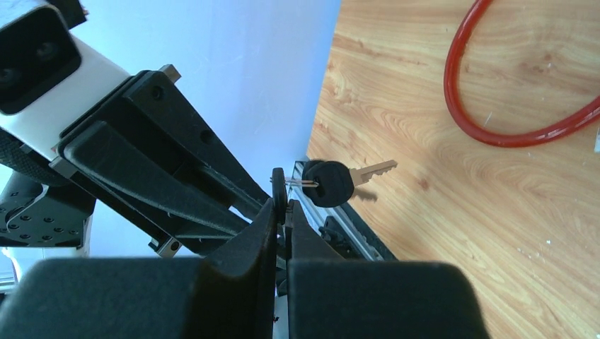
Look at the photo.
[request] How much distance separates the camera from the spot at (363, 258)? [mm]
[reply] Along the camera's viewing axis, the spot at (363, 258) is 491 millimeters out.
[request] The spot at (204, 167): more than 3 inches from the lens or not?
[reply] yep
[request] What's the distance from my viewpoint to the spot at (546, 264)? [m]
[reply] The distance from the camera to the spot at (546, 264) is 0.256 meters.
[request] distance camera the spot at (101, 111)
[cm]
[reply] Looking through the camera, the spot at (101, 111) is about 14.4 centimeters away.
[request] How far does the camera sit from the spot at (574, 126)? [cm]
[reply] From the lens, the spot at (574, 126) is about 23.4 centimeters away.
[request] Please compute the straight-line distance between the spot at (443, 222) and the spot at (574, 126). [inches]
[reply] The Euclidean distance from the spot at (443, 222) to the spot at (574, 126) measures 6.3 inches.
